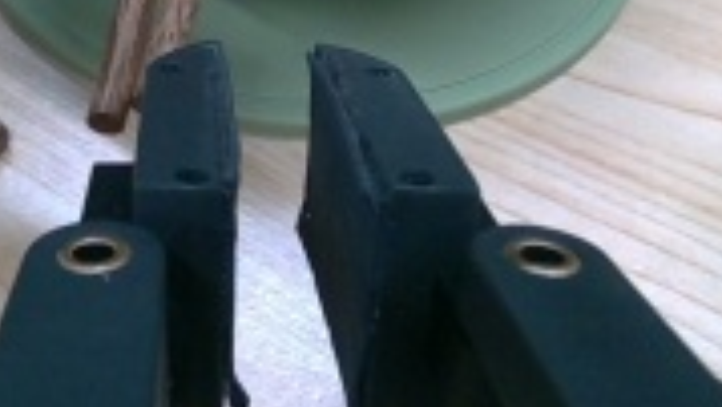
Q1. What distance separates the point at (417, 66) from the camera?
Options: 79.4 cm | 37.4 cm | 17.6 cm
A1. 17.6 cm

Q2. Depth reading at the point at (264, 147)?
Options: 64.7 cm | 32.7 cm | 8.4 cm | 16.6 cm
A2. 16.6 cm

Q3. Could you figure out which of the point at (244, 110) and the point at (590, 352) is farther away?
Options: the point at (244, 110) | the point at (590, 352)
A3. the point at (244, 110)

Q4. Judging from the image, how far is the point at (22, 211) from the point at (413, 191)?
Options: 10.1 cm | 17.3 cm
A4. 10.1 cm

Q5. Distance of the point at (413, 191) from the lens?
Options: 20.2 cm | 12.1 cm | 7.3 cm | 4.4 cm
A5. 7.3 cm

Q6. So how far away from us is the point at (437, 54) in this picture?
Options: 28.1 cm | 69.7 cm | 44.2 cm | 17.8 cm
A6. 17.8 cm

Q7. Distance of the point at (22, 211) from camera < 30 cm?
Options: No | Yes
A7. Yes

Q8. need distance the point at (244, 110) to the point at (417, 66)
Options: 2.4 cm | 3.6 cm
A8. 3.6 cm

